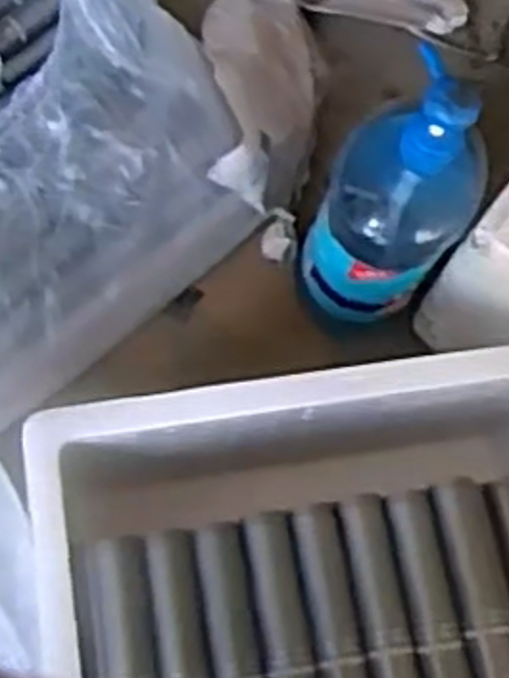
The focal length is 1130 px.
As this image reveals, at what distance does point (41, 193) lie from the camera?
2.457 ft

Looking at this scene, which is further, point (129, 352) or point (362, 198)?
point (129, 352)

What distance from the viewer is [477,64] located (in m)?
0.919

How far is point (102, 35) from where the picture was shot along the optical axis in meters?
0.792

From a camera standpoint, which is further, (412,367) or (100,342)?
(100,342)

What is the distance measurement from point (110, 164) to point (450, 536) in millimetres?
321

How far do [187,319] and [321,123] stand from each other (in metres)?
0.221

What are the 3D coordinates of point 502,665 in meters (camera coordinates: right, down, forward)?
(0.125, 0.164, 0.616)

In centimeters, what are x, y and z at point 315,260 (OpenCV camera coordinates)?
(4.2, -5.5, 78.5)

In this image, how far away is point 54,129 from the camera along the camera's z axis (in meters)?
0.759

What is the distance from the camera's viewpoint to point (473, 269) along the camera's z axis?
28.59 inches

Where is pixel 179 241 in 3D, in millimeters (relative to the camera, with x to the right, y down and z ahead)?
(-51, -67, 775)

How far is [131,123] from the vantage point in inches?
30.02

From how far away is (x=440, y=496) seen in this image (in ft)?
2.105

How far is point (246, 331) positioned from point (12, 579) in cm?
26.1

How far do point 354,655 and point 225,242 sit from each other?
0.313 metres

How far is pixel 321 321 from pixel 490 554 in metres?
0.236

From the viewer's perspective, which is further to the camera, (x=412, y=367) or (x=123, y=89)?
(x=123, y=89)

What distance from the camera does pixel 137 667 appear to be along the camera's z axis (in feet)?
1.926

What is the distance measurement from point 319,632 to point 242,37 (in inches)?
17.26

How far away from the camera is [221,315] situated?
2.734 feet
